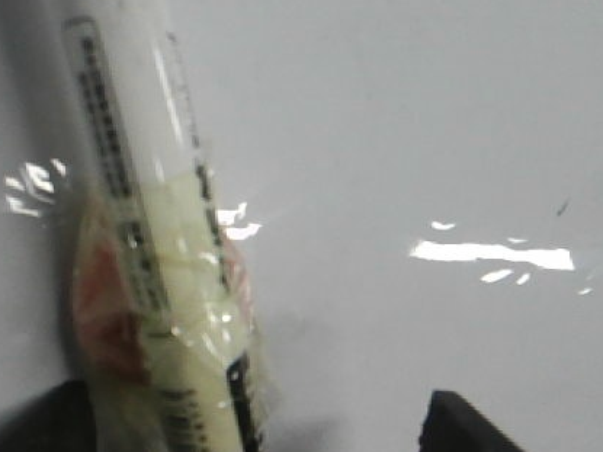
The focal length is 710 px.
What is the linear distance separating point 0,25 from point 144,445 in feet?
0.226

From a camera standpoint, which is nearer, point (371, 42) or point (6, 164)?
point (6, 164)

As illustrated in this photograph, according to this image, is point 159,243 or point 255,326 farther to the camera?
point 255,326

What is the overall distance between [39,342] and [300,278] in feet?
0.145

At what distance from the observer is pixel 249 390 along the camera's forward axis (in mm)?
110

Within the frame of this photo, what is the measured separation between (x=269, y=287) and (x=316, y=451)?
3.3 cm

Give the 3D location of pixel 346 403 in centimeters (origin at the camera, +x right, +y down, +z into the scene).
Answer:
(0.8, 3.3, 13.2)

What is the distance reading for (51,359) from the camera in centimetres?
11.1

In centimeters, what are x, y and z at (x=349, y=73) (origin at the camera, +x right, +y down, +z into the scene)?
(0.8, -2.6, 12.3)

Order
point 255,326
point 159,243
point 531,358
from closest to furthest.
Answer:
point 159,243, point 255,326, point 531,358

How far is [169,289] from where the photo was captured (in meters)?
0.101

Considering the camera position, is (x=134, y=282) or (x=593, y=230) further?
(x=593, y=230)

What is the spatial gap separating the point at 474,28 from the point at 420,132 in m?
0.021

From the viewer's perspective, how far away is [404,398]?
0.138 m

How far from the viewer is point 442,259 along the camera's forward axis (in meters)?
0.137

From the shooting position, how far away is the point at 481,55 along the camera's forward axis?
13.4 centimetres

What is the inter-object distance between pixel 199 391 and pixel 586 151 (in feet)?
0.301

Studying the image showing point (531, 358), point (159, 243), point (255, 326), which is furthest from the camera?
point (531, 358)

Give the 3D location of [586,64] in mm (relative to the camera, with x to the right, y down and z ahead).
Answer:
(55, -31, 144)

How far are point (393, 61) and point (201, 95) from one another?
3.5cm

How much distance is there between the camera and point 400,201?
131 millimetres

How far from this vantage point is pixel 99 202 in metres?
0.104

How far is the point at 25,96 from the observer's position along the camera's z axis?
0.103 m
